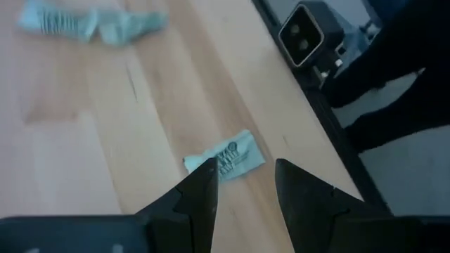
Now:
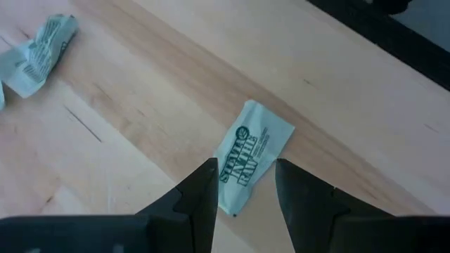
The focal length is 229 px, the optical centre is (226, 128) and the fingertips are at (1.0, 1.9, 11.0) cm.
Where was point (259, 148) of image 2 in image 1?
[238, 160]
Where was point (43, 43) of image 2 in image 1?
[140, 21]
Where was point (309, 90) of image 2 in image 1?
[283, 145]
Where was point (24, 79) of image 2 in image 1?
[112, 32]
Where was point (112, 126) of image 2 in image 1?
[151, 96]
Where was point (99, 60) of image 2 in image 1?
[166, 53]
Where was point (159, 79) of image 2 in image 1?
[198, 86]
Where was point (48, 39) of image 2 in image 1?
[145, 21]
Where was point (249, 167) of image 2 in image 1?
[226, 168]
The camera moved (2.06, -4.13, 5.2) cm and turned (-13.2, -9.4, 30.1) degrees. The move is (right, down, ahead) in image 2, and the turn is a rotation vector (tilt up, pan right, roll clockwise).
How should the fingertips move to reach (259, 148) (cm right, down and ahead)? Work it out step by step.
Match in image 1: (238, 160)
Lens distortion: small
With the camera's turn undone = (238, 160) rotated by (13.2, 9.4, -30.1) degrees = (276, 89)
Disparity in y = 89 − 148 = -59 px
Pixels from centre = 89 − 128 = -39 px
Depth = (focal length × move down − pixels from centre × move ahead) / disparity = (229 × (-4.13) − (-39) × 5.2) / (-59) = (-945.77 − (-202.8)) / (-59) = -742.97 / (-59) = 12.6 cm
Right of the camera = (x − centre x) × depth / focal length = (259 − 226) × 12.6 / 229 = 1.8 cm
Down from the camera = (y − centre y) × depth / focal length = (148 − 128) × 12.6 / 229 = 1.1 cm
From the fingertips = (right, down, depth) − fingertips = (1.8, 1.1, 12.6) − (1.0, 1.9, 11.0) = (0.8, -0.8, 1.6) cm
Between the fingers? no
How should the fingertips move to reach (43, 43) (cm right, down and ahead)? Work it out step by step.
Match in image 1: (140, 21)
Lens distortion: small
With the camera's turn undone = (140, 21) rotated by (13.2, 9.4, -30.1) degrees = (115, 15)
Disparity in x = 115 − 43 = 72 px
Pixels from centre = 115 − 226 = -111 px
Depth = (focal length × move right − pixels from centre × move ahead) / disparity = (229 × 2.06 − (-111) × 5.2) / 72 = (471.74 − (-577.2)) / 72 = 1048.94 / 72 = 14.6 cm
Right of the camera ≈ -11.9 cm
Down from the camera ≈ -5.6 cm
From the fingertips = (right, down, depth) − fingertips = (-11.9, -5.6, 14.6) − (1.0, 1.9, 11.0) = (-12.9, -7.5, 3.6) cm
Between the fingers? no
